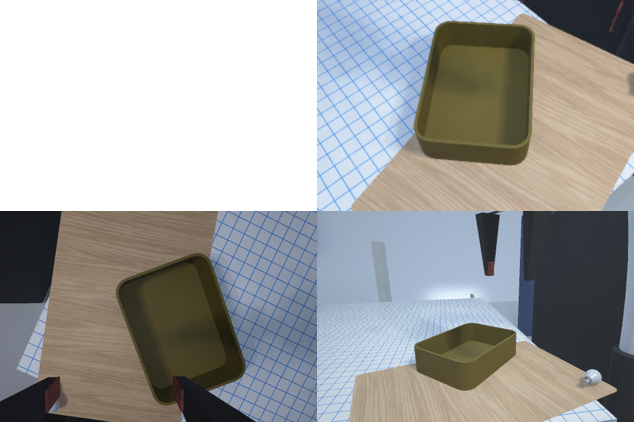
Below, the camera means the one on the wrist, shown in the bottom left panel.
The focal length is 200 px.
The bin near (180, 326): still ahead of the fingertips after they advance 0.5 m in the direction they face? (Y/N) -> N.
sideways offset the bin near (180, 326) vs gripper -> Seen from the wrist camera, the bin near (180, 326) is offset from the fingertips by 4.0 in right.
